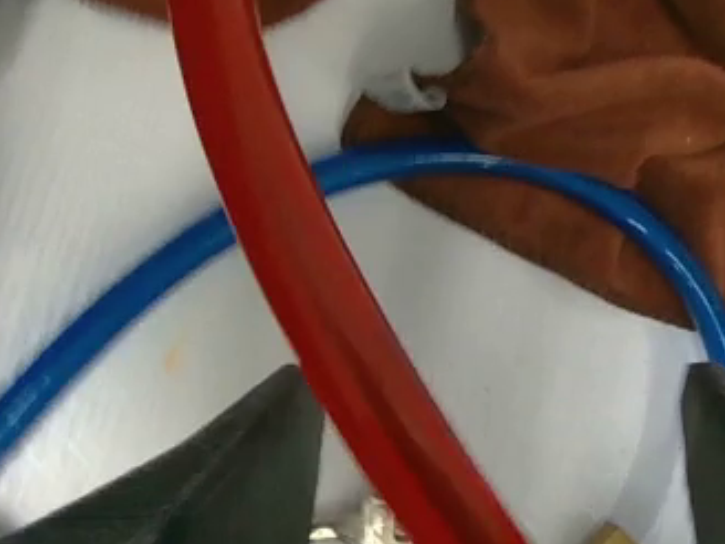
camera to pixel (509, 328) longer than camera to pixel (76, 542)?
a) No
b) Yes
b
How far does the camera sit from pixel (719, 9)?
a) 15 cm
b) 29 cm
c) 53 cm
b
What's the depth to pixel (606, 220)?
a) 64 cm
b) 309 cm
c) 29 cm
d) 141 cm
c
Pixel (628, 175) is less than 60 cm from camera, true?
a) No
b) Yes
b
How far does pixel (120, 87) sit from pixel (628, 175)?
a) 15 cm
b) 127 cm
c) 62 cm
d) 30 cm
a
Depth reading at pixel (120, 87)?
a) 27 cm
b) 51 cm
a
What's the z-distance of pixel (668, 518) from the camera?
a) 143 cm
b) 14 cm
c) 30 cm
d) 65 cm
c
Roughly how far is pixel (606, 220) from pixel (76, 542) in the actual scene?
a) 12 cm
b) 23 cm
b
